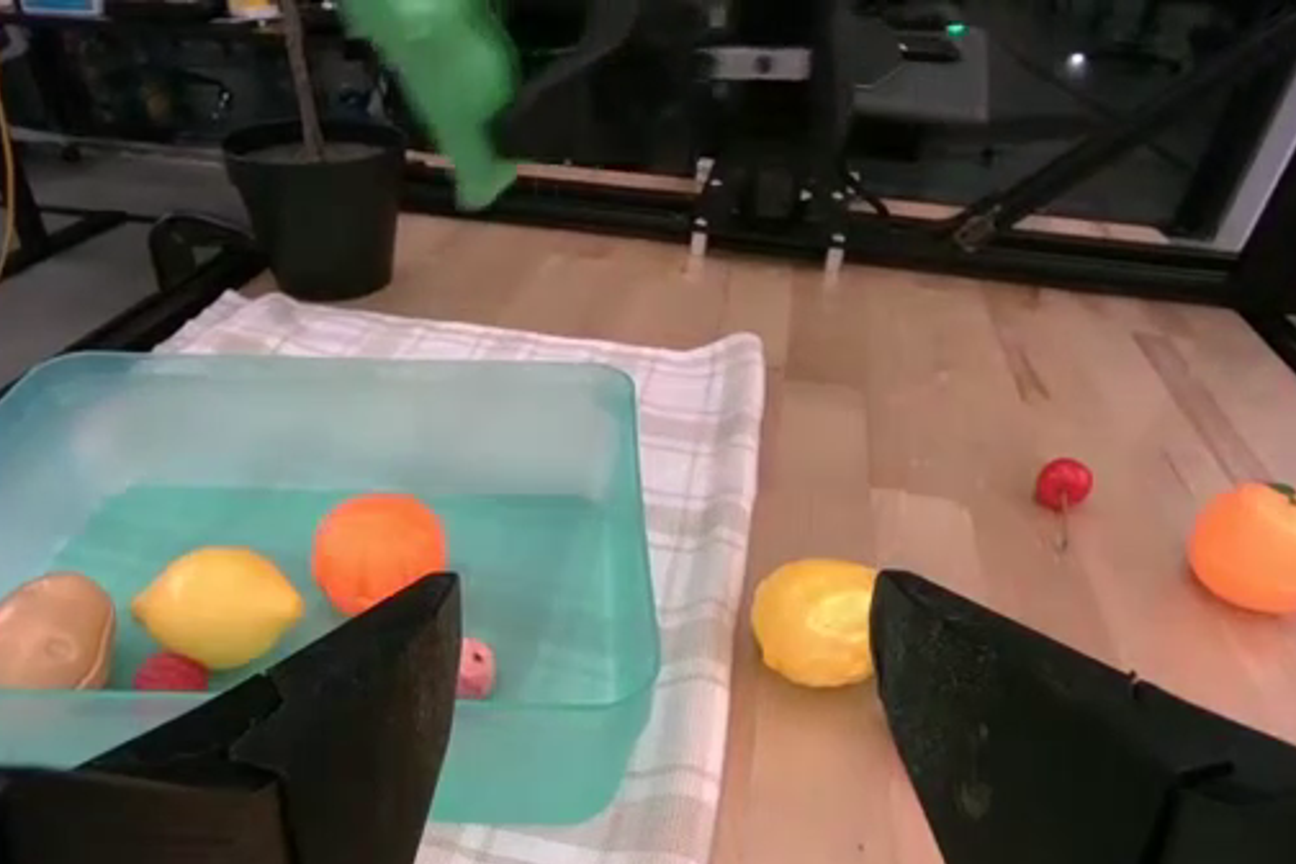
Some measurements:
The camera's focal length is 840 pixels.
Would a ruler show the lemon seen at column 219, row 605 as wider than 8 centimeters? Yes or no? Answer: No.
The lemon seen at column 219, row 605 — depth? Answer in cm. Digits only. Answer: 28.2
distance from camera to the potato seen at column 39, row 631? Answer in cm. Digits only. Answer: 26.3
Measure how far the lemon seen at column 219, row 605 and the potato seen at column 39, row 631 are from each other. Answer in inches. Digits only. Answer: 2.1
